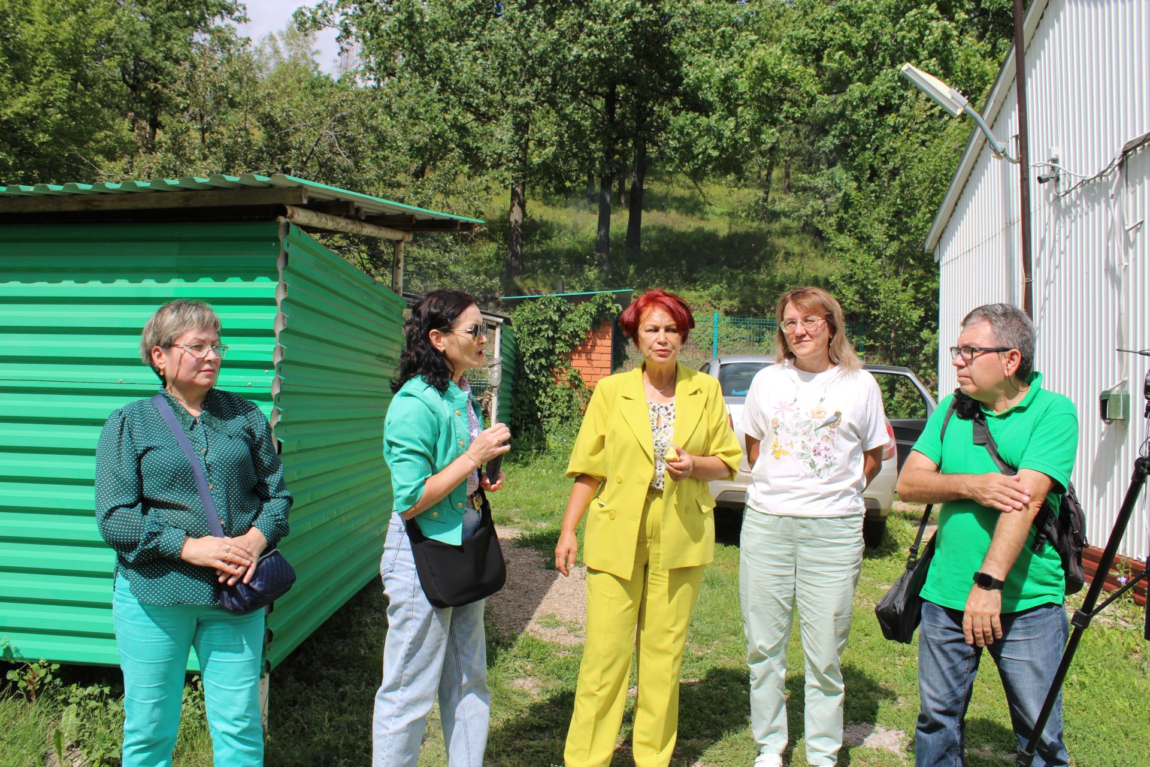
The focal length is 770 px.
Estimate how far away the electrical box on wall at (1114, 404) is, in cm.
571.9
